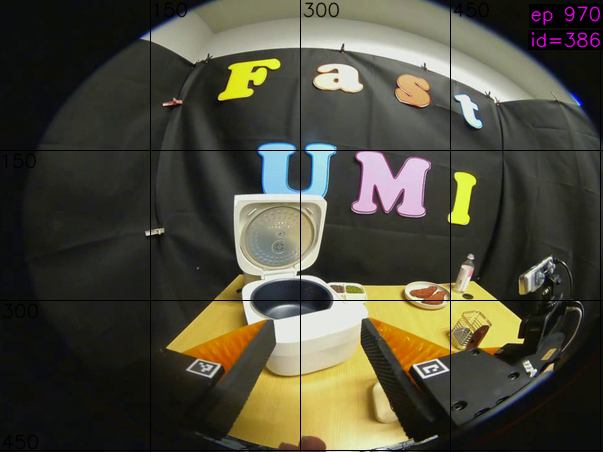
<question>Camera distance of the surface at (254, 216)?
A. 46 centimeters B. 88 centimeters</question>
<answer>A</answer>
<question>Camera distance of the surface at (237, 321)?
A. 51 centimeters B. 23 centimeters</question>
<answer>A</answer>
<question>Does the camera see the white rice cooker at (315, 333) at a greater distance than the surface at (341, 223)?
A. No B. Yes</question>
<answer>A</answer>
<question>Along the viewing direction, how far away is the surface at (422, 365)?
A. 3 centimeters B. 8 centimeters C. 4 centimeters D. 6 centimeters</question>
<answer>D</answer>
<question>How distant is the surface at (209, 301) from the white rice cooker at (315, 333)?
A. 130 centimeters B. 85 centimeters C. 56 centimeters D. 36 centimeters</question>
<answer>B</answer>
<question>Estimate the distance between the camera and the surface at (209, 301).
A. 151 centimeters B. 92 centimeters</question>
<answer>B</answer>
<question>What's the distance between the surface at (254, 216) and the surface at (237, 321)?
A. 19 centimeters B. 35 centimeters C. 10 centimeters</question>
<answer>B</answer>
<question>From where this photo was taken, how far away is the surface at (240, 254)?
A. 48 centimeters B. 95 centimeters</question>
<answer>A</answer>
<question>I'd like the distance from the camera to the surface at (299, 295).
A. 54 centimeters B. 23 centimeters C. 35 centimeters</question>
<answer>A</answer>
